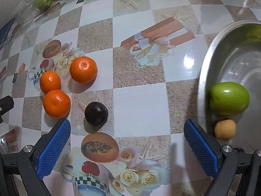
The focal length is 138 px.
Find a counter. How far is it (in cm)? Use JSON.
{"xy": [138, 105], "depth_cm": 16.1}
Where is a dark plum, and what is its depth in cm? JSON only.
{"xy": [96, 113], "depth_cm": 15.0}
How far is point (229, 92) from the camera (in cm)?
10.6
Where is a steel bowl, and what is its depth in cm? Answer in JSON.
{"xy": [201, 83], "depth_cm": 11.8}
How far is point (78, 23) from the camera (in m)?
0.237
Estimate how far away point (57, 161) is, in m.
0.162
